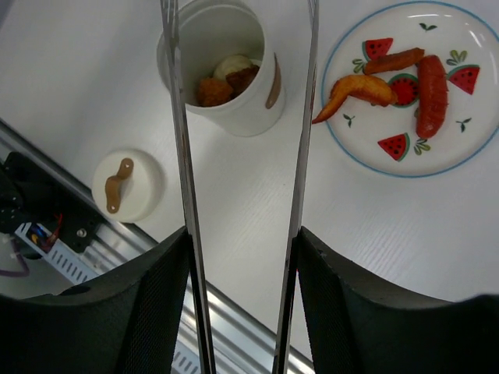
Which direction, right or left, would a robot push the watermelon plate at (437, 148) to get it to the beige ball? left
If the lid is your reference, is the beige ball up or down in this image? up
Quick one: in the image, is the watermelon plate at (437, 148) down or up from the beige ball? down
With the gripper camera view in mind, would the lid be wider than 0.08m? Write 1 for yes and 0 for no. 1
left or right: which way does the beige ball go to reach the lid? left
